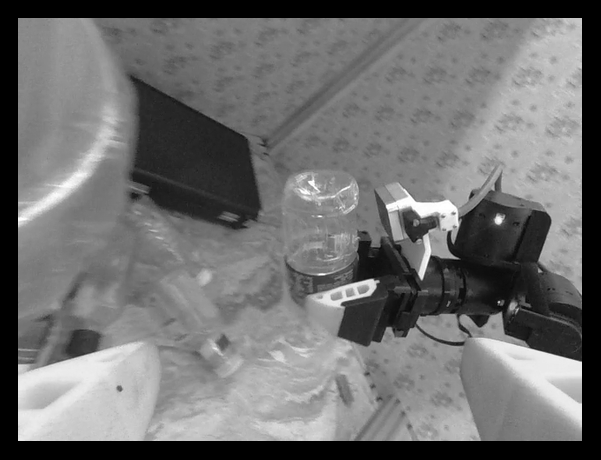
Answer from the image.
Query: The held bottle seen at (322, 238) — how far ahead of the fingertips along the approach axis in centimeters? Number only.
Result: 18.9
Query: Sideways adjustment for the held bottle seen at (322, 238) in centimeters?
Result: right 1.2
